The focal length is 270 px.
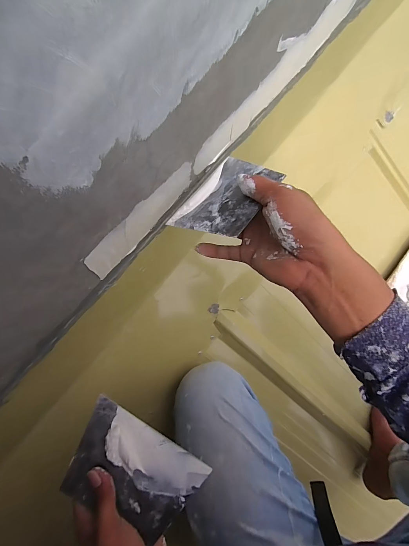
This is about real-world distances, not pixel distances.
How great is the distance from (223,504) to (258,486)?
0.173 feet

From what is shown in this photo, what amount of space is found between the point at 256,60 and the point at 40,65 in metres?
0.218

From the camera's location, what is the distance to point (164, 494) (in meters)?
0.299

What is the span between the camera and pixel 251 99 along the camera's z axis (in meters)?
0.308

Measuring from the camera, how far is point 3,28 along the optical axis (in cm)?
9.1

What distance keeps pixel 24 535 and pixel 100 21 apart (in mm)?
739

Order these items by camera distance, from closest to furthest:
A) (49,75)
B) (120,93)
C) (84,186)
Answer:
(49,75), (120,93), (84,186)

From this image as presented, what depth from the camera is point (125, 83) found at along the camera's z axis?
148 mm

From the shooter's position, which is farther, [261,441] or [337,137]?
[337,137]

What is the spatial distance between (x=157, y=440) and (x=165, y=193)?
279 mm

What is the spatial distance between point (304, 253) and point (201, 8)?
0.168 m

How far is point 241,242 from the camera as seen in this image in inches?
11.20

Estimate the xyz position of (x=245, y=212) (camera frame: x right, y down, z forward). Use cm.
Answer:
(3.9, -5.7, 25.2)

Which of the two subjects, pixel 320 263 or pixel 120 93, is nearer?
pixel 120 93

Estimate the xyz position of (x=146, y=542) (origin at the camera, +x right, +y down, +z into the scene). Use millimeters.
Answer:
(-61, 282, 283)

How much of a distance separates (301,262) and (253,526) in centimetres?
36.8

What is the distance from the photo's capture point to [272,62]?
288mm

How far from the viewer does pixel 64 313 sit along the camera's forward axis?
302mm

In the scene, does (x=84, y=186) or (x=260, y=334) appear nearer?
(x=84, y=186)

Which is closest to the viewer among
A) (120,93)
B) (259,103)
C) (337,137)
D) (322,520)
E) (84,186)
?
(120,93)

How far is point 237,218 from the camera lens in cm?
25.2

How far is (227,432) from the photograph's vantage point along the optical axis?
39.4 centimetres

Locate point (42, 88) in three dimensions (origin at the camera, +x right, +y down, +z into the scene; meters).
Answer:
(-0.069, -0.078, 0.114)
